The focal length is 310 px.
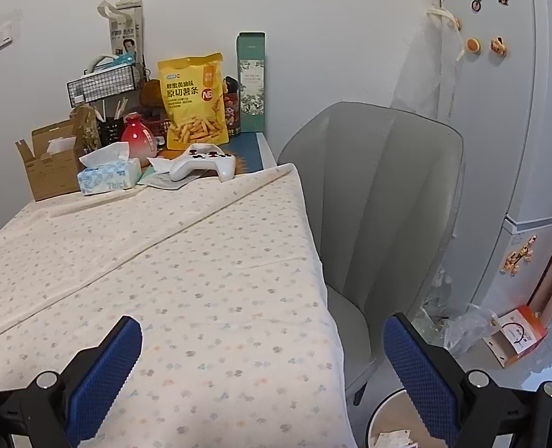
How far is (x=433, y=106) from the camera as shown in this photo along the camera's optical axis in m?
1.044

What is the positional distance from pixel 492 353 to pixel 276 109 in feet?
4.340

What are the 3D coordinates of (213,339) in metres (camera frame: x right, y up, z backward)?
(-0.064, -0.121, -0.299)

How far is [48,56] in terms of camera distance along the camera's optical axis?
79.3 centimetres

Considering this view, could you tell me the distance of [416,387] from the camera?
0.079 metres

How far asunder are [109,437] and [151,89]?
0.998 m

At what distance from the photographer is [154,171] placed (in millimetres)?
691

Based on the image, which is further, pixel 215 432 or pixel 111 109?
pixel 111 109

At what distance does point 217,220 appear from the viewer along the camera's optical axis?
50.5 centimetres

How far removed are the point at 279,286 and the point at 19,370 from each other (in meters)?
0.344

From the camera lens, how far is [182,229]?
18.93 inches

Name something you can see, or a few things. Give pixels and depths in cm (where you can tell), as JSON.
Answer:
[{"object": "round trash bin", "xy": [398, 447], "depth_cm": 57.6}, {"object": "grey chair", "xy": [385, 197], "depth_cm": 61.9}, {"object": "white fridge", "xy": [518, 97]}]

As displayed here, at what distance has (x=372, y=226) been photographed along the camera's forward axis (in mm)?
654

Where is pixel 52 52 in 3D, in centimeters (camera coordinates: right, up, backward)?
(-83.5, 66.3, -78.9)

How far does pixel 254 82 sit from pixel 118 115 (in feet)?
1.490

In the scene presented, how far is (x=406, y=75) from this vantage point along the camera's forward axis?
100.3cm

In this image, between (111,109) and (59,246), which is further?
(111,109)

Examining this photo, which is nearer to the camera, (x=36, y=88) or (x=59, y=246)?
(x=59, y=246)
